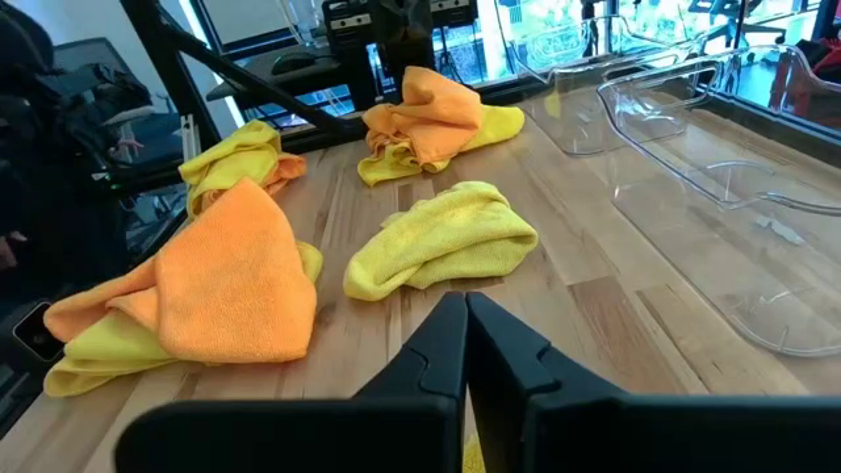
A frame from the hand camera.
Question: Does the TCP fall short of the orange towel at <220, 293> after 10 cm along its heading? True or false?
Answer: True.

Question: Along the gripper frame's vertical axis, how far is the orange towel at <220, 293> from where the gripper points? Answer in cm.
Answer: Down by 11 cm.

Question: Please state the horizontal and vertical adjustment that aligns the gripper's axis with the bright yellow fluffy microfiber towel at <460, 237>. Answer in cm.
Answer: Right by 2 cm and down by 7 cm.

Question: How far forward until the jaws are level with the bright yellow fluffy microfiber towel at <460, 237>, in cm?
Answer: 23 cm.

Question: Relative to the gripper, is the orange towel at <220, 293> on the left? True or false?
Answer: True.

